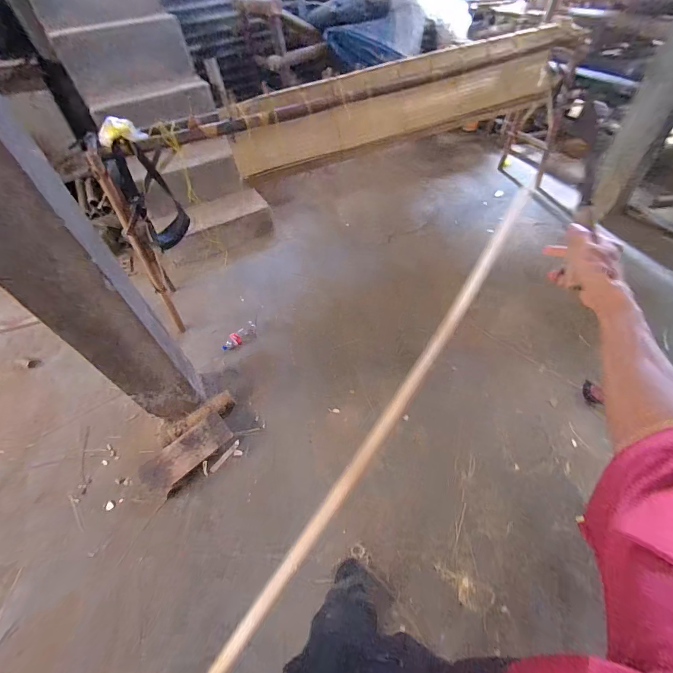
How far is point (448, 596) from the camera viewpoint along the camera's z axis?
104.1 centimetres

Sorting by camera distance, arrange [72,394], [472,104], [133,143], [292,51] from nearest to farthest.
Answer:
1. [133,143]
2. [72,394]
3. [472,104]
4. [292,51]

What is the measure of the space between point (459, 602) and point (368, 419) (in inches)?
25.38

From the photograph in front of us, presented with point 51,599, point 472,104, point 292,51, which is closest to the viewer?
point 51,599

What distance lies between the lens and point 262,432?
4.678 ft

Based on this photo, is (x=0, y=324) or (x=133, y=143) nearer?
(x=133, y=143)

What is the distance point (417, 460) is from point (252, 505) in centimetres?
65.3

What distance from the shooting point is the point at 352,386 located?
1512 mm

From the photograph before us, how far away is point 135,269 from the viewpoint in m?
2.073

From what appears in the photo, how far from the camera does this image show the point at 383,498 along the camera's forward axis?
3.975 feet

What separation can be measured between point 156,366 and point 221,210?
1263 millimetres

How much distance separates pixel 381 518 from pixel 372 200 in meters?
2.129

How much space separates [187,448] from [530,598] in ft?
4.169

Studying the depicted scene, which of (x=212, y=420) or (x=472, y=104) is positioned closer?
(x=212, y=420)

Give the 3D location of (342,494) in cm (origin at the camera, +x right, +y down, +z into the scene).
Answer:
(0.6, 17.9, 37.5)

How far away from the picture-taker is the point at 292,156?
5.330 ft

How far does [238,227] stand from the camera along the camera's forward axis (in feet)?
6.785

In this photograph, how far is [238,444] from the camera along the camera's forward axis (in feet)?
4.540

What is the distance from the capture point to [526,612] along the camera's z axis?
0.986 meters

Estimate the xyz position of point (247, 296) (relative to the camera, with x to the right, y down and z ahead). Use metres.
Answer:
(-0.526, -0.236, 1.950)

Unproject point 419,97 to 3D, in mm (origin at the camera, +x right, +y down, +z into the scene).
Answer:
(432, -1242, 1717)

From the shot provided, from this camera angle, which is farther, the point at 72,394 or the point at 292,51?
the point at 292,51

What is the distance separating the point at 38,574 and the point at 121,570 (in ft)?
0.903
